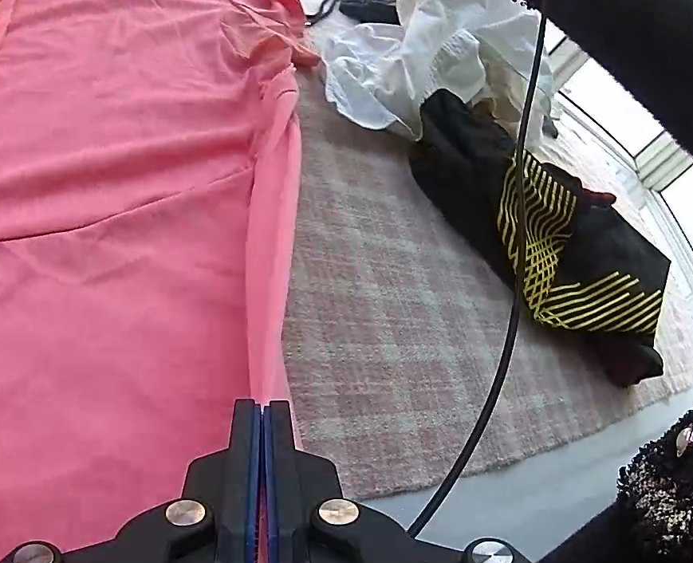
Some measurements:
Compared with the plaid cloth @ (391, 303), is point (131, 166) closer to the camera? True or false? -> true
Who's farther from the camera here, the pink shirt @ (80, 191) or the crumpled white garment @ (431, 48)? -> the crumpled white garment
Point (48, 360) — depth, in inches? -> 6.0 in
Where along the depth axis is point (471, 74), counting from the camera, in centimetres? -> 46.1 cm
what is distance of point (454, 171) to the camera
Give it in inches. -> 14.5 in
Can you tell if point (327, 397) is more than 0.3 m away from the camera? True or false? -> false
